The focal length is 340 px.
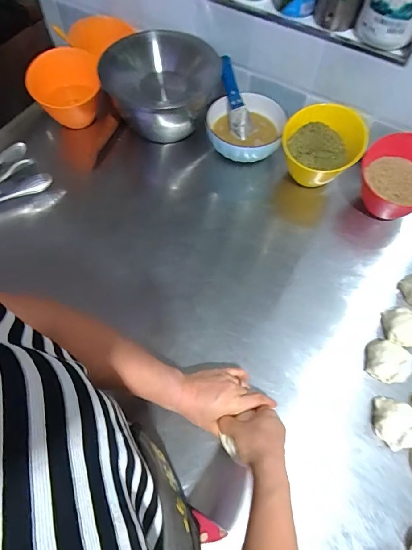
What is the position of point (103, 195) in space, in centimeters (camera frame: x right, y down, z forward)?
(-26.2, -20.4, 87.8)

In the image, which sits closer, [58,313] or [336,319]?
[58,313]

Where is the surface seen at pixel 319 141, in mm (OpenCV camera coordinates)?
(249, -294, 756)

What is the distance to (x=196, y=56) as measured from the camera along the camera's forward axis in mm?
756

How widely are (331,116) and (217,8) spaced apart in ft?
1.139

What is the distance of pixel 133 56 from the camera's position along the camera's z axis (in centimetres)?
78.3

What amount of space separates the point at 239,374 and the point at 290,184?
47.8cm

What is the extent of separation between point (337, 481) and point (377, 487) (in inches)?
2.30

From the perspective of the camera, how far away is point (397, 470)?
1.716 ft

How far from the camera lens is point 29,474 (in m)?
0.181

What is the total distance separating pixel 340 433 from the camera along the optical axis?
21.69 inches

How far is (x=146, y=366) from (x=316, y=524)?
341 mm

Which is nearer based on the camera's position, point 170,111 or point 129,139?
point 170,111

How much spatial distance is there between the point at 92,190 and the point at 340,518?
0.839 m

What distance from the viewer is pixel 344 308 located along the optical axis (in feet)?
2.132

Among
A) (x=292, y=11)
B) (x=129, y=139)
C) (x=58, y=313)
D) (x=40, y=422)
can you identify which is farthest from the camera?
(x=129, y=139)

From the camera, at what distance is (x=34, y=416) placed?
205 millimetres

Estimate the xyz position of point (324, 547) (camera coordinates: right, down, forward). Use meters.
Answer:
(0.167, 0.382, 0.481)

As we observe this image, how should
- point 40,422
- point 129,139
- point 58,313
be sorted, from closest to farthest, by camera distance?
point 40,422, point 58,313, point 129,139

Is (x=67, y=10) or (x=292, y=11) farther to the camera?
(x=67, y=10)

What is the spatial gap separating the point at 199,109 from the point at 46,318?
0.592 metres

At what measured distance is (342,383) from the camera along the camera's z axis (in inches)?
23.02

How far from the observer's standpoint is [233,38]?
785 mm
